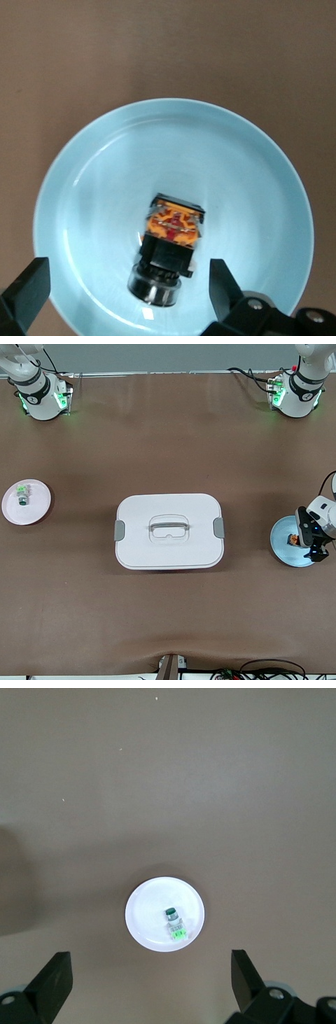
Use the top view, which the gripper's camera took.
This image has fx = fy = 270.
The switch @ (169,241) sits 0.031 metres from the gripper's fingertips.
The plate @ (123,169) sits 0.071 metres from the gripper's fingertips.
